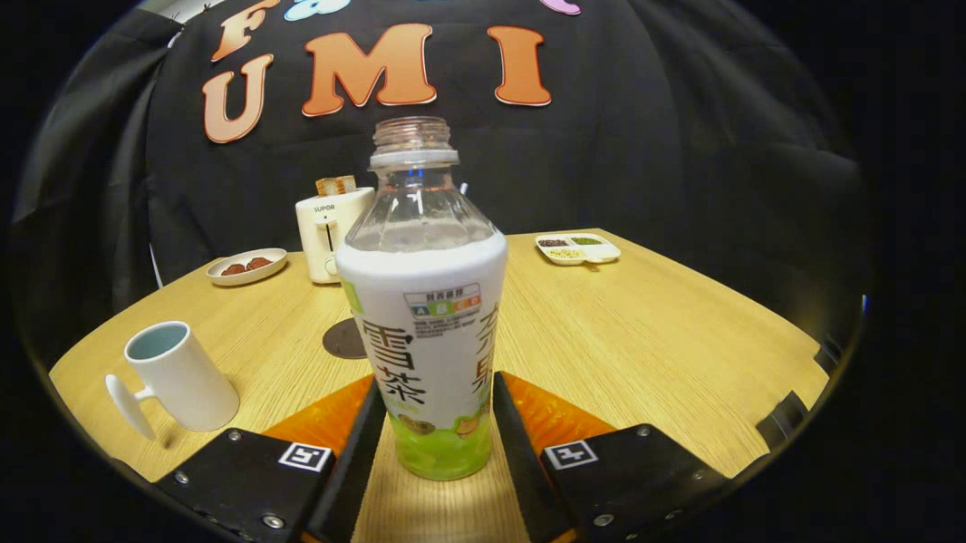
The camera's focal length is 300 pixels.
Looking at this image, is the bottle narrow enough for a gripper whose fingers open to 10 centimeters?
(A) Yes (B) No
(A) Yes
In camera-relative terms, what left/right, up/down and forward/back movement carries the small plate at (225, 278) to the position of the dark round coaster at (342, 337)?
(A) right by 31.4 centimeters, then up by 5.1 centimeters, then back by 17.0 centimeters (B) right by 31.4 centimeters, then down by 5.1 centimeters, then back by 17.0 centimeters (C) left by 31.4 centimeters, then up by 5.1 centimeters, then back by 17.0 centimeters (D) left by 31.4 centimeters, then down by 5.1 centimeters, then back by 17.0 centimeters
(B) right by 31.4 centimeters, then down by 5.1 centimeters, then back by 17.0 centimeters
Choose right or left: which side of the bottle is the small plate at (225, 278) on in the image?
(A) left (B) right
(A) left
